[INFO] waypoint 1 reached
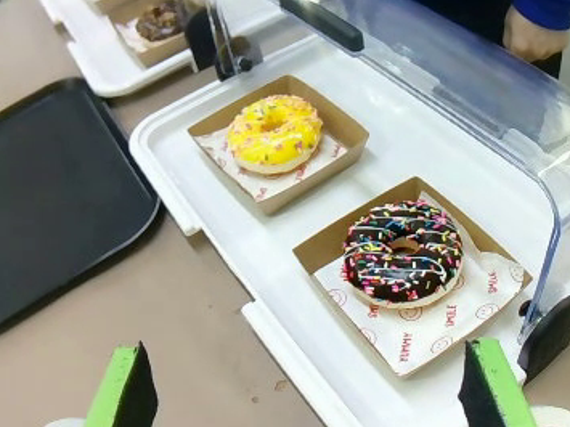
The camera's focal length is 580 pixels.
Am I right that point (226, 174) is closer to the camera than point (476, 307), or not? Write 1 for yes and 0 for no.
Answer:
0
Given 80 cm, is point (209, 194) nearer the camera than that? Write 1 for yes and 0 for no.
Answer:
1
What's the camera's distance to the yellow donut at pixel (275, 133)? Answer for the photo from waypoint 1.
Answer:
55 cm
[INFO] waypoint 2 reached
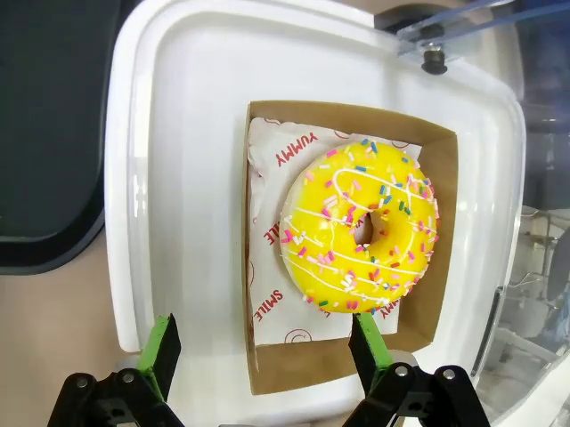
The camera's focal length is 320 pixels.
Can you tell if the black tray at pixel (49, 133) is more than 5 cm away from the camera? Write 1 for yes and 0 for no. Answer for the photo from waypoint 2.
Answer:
1
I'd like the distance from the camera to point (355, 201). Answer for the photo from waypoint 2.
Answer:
15 cm
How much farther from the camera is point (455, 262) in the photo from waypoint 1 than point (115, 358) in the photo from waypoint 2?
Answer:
27 cm
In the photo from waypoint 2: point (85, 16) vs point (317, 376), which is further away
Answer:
Point (317, 376)
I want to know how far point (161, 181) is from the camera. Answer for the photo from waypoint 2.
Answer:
14 cm
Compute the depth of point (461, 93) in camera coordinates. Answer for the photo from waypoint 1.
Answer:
33 cm
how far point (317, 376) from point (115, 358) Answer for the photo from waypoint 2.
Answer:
12 cm
